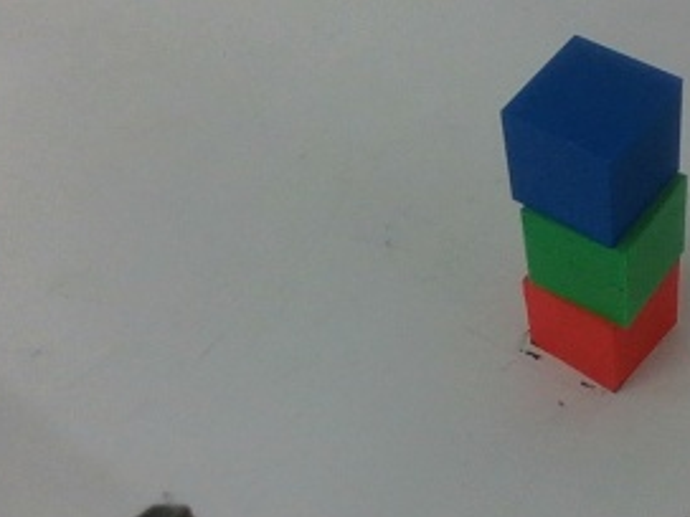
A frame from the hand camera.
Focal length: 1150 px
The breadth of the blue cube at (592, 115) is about 7 cm.
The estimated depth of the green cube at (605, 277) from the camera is 46 cm.
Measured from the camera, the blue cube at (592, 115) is 42 cm away.
